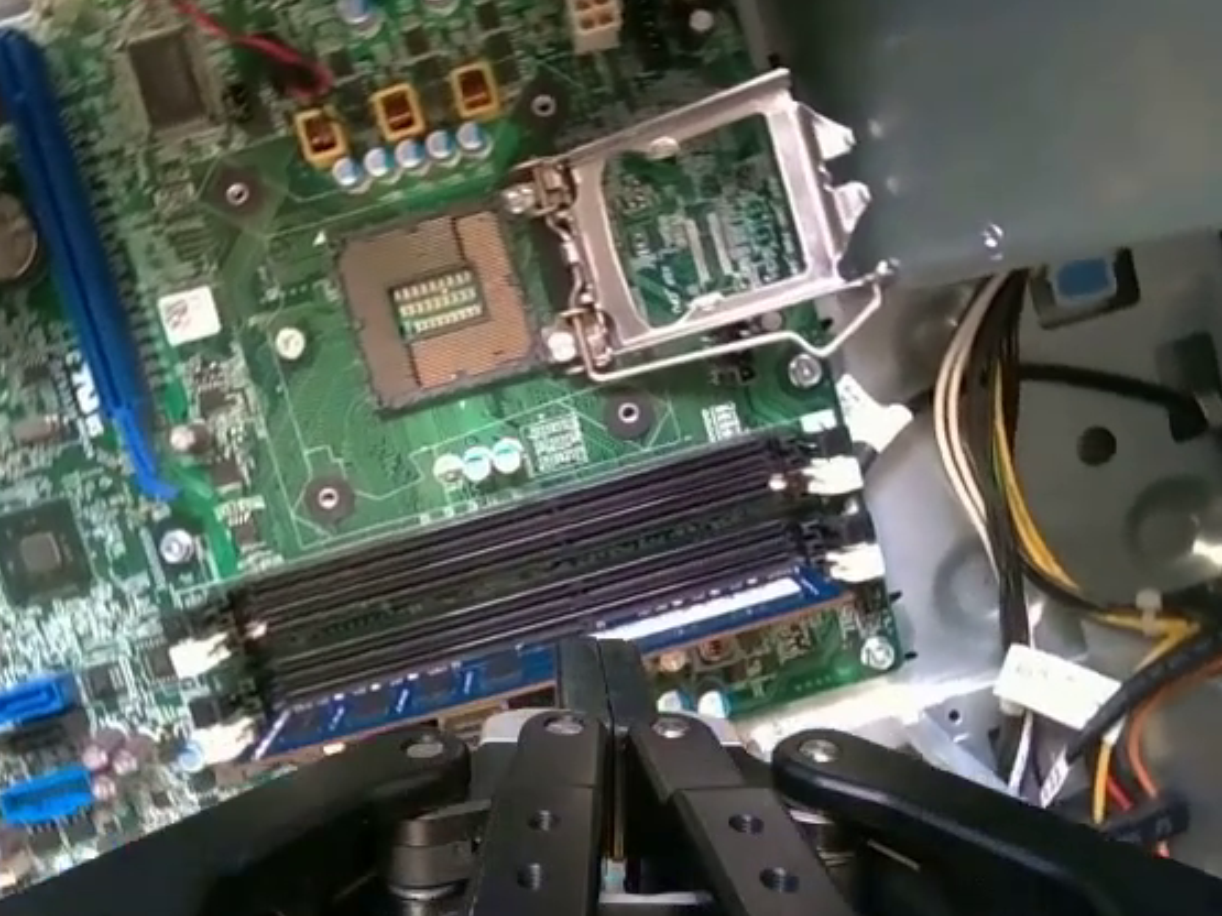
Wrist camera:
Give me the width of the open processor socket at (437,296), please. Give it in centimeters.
around 3.9cm
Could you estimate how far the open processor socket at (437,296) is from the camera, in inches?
around 8.1in
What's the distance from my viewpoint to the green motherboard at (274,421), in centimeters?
around 20.7cm
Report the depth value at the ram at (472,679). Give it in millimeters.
around 193mm
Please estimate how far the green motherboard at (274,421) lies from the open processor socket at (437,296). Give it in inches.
around 1.9in
